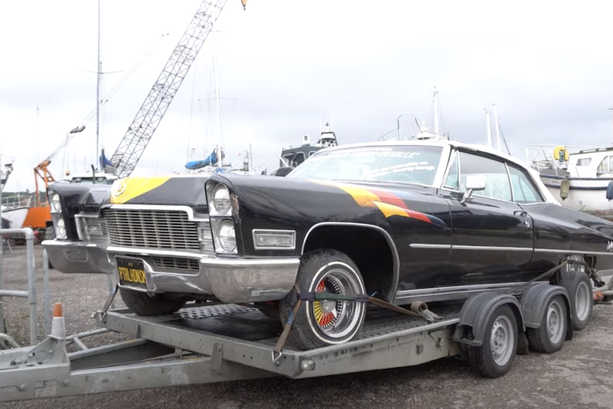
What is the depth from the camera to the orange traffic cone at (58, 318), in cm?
309.4
